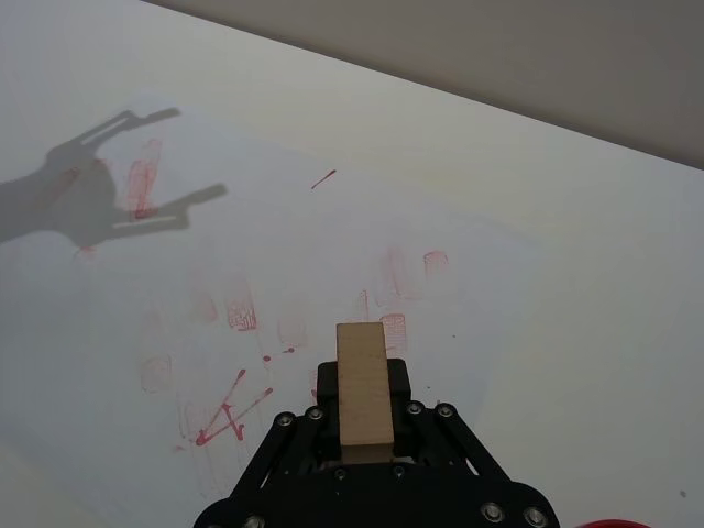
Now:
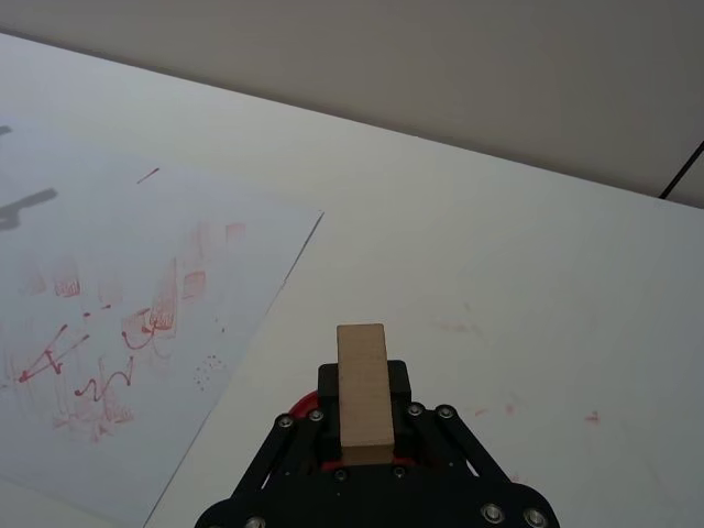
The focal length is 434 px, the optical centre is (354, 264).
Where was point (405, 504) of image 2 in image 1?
on the gripper
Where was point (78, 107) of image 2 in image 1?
[241, 90]
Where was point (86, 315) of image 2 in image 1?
[266, 359]
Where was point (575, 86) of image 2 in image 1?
out of view
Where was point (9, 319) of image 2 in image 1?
[180, 353]
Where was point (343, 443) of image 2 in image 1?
on the gripper
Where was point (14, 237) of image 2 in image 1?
[182, 245]
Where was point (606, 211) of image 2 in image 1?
out of view
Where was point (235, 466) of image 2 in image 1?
out of view
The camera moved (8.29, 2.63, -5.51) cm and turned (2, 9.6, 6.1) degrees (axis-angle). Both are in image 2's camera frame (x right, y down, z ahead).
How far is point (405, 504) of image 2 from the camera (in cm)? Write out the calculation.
In image 1: it moves with the camera, so can't triangulate
Depth by eye ≈ 9.9 cm
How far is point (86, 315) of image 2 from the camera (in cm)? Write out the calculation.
In image 1: (266, 359)
Lens distortion: small
With the camera's turn undone = (266, 359) rotated by (-2, -9.6, -6.1) degrees = (198, 393)
Shift in x = 198 − 86 = 112 px
Pixels from centre = 198 − 354 = -156 px
Depth = (focal length × move right − pixels from centre × move ahead) / shift = (434 × 8.29 − (-156) × (-5.51)) / 112 = (3597.86 − 859.56) / 112 = 2738.3 / 112 = 24.4 cm
